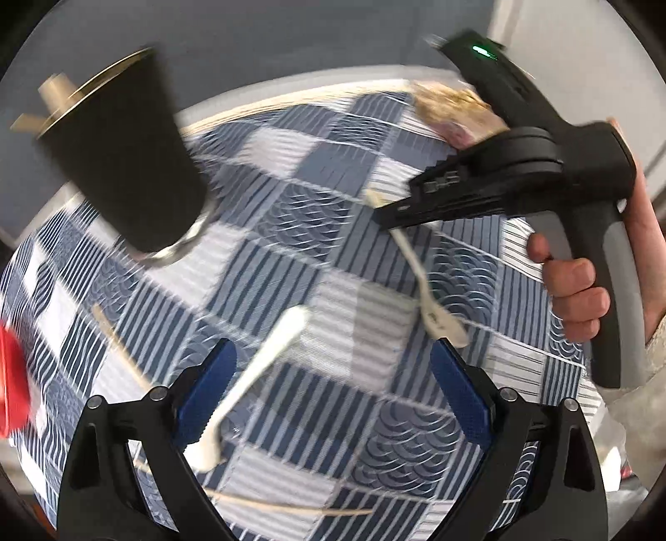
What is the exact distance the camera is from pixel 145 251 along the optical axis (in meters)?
0.187

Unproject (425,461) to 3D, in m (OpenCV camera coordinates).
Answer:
(0.087, 0.174, 0.176)

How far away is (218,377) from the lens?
0.095 metres

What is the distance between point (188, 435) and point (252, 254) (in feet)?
0.596

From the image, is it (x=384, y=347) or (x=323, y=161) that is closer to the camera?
(x=384, y=347)

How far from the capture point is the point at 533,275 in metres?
0.226

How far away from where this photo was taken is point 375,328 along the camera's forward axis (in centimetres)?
22.3

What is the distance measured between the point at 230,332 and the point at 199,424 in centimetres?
13.9

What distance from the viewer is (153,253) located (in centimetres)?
19.2

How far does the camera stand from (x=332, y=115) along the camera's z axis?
292 millimetres

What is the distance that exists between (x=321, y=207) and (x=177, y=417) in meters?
0.224

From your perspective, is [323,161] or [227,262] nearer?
[227,262]

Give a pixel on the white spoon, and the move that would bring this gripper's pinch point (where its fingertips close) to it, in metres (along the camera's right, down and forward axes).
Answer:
(254, 375), offset (-0.066, 0.052, 0.067)

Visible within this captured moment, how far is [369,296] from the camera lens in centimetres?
23.0

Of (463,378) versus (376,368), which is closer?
(463,378)

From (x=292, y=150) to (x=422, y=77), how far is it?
1.232ft

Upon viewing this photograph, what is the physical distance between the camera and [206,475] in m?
0.156

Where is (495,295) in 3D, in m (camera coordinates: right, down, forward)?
(0.163, 0.022, 0.215)
